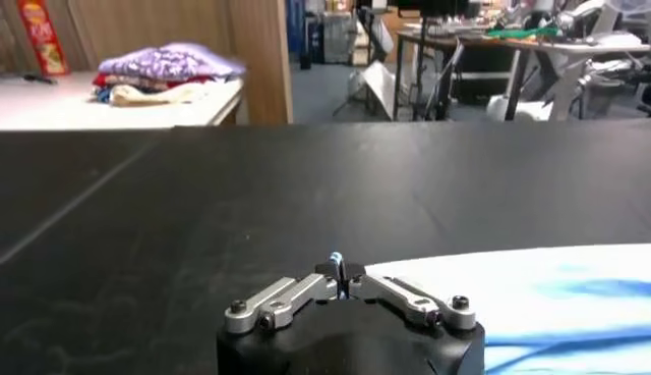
Operator: Which of the two, pixel [565, 148] or the shirt at [570, 306], is further from the camera?
Robot: It would be pixel [565, 148].
Operator: farther from camera: pixel [73, 341] than pixel [296, 22]?
Robot: No.
Operator: Identify whichever of pixel [84, 156] and pixel [310, 54] lies farther from the camera.
Robot: I'd go with pixel [310, 54].
Operator: Is pixel [455, 140] or is pixel [497, 93] the farther one from the camera?
Robot: Pixel [497, 93] is the farther one.
Operator: What's the straight distance from the shirt at [570, 306] over to pixel [73, 341] (centimeters)?
Robot: roughly 30.3 cm
